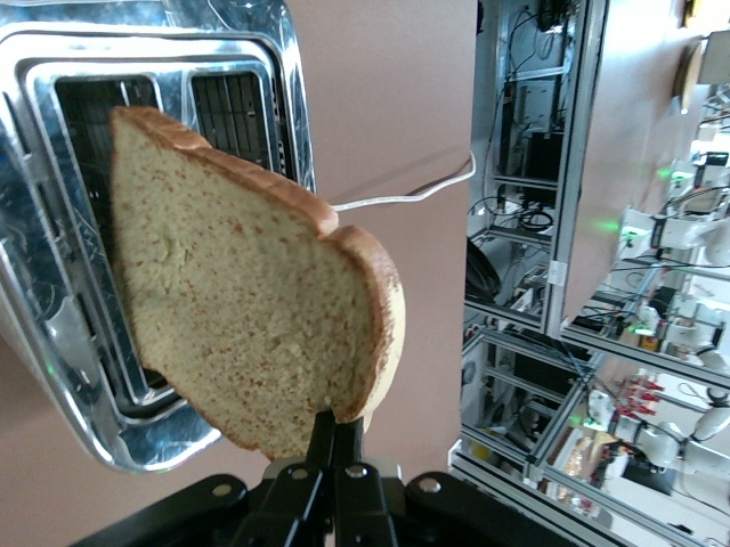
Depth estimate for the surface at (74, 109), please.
Approximately 16.7 centimetres.
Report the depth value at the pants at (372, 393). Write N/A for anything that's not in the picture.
N/A
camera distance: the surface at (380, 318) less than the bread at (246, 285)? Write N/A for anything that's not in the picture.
Yes.
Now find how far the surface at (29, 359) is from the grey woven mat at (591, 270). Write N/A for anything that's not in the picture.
N/A
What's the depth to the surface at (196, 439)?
Approximately 23.7 centimetres.
